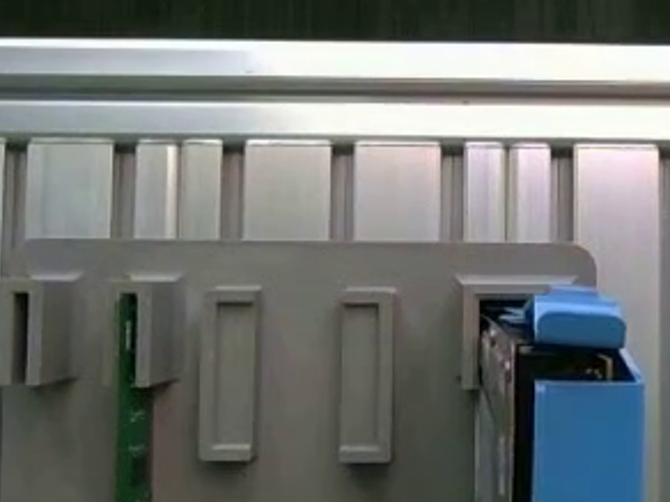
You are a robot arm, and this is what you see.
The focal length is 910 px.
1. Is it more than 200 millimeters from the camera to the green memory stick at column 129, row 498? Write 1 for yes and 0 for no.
1
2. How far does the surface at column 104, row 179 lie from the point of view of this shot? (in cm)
34.4 centimeters
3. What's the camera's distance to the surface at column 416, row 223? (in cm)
32.7 centimeters
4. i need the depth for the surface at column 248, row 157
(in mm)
337 millimeters
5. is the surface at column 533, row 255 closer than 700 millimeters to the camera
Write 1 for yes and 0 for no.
1
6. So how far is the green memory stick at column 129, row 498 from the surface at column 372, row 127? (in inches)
6.0 inches
